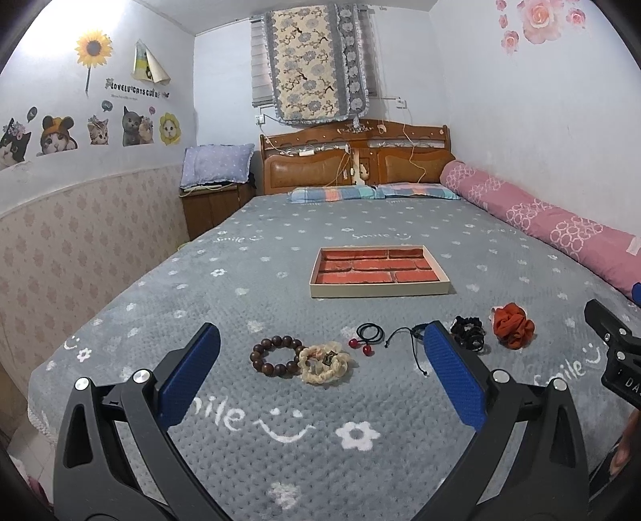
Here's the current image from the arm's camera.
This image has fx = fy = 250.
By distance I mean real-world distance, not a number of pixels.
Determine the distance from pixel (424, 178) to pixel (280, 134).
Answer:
Approximately 1.38 m.
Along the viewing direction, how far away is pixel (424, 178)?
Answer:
Approximately 1.97 m.
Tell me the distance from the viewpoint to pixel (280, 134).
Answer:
Approximately 2.12 m.
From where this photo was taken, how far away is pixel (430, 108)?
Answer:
Approximately 1.91 m.
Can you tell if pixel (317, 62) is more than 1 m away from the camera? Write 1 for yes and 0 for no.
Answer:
1
